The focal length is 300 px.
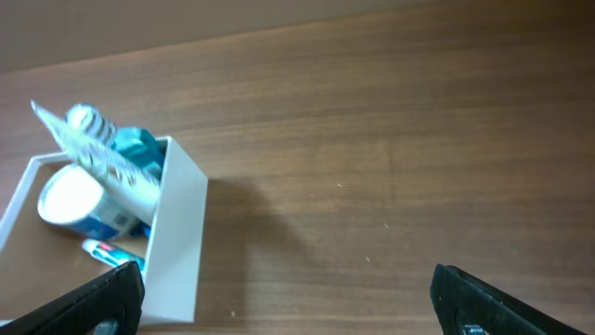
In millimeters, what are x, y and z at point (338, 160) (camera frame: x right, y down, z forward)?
(60, -8, 408)

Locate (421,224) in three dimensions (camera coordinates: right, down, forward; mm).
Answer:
(146, 67, 346)

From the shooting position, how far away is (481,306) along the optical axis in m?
0.073

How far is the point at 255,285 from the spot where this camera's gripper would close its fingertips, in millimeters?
271

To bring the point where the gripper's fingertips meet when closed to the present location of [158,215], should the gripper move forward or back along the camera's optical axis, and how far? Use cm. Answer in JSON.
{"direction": "forward", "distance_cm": 19.8}

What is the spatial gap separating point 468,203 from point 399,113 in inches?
6.06

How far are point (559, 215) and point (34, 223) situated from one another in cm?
59.4

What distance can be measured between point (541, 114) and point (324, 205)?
30.8cm

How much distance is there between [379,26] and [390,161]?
281 mm

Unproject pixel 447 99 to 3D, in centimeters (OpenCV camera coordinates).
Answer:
(21.9, -9.6, 42.9)

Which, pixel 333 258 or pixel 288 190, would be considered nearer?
pixel 333 258

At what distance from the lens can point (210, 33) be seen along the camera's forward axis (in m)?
0.589

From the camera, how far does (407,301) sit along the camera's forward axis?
30.9 cm

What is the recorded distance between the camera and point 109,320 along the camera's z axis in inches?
3.11

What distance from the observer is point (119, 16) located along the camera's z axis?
556mm

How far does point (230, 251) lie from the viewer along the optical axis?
14.52 inches

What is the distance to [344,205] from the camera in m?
0.374

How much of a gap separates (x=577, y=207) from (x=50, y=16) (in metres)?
0.859

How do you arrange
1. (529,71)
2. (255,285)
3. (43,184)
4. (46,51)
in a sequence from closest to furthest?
(255,285)
(43,184)
(529,71)
(46,51)

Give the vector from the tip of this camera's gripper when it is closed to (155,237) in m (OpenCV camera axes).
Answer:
(-0.131, 0.032, 0.188)

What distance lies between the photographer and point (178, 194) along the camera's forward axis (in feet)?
1.102

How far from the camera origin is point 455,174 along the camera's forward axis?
0.370m

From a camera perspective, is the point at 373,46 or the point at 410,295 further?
the point at 373,46

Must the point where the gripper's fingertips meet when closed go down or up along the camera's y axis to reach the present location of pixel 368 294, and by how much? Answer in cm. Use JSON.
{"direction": "down", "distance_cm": 10.1}

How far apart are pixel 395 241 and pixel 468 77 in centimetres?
27.8

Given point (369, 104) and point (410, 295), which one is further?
point (369, 104)

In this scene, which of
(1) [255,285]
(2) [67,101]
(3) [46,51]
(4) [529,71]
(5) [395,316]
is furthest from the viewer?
(3) [46,51]
